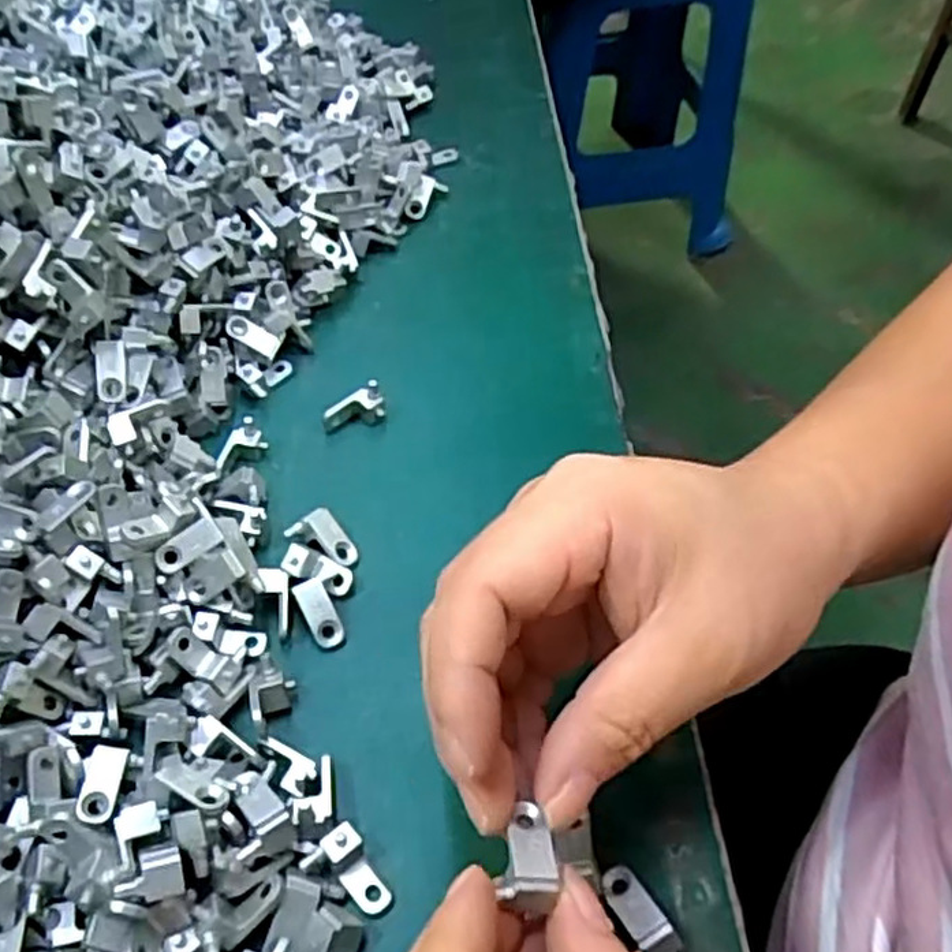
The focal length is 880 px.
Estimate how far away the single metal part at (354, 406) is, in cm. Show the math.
Edge pixels: (322, 424), (384, 396)
True size ≈ 2.6 cm
Size in pixels = sqrt((384 - 322)^2 + (424 - 396)^2) = 68 px
Distance = focal length * true size / size in pixels = 880 * 2.6 / 68 = 33.6 cm
